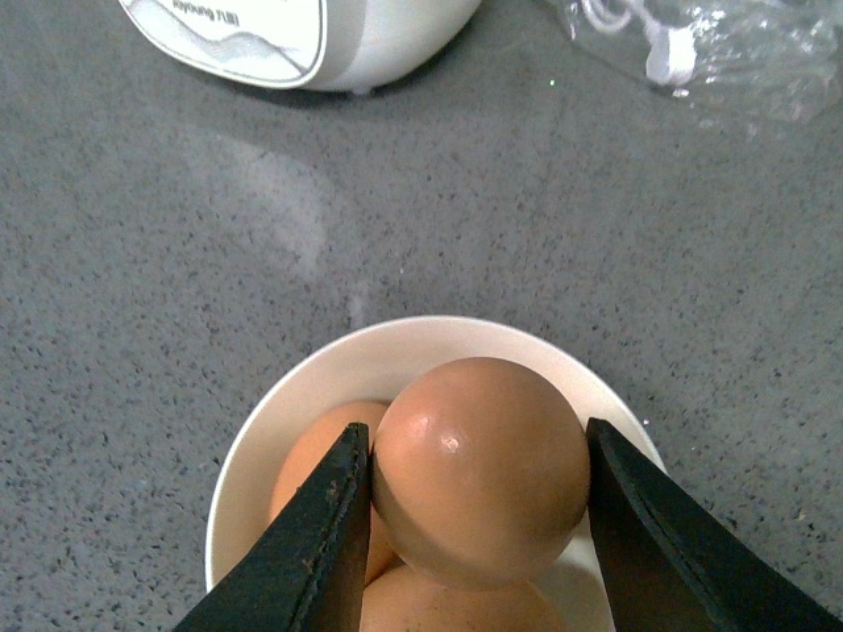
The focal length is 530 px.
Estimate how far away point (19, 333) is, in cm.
22.1
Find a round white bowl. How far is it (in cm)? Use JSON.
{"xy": [378, 358], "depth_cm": 16.4}
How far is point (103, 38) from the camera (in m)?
0.374
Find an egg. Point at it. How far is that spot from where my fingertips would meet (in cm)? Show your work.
Where the fingertips would meet: pixel (463, 440), depth ~ 10.0 cm
Egg: pixel (481, 450), depth ~ 8.5 cm
Ahead = object depth - fingertip depth = 8.5 - 10.0 = -1.5 cm
Right of the fingertips ~ 0.2 cm
Down from the fingertips ~ -0.2 cm
Total distance = sqrt(ahead**2 + right**2 + down**2) = sqrt((-1.5)**2 + 0.2**2 + (-0.2)**2) = 1.5 cm
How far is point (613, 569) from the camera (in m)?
0.079
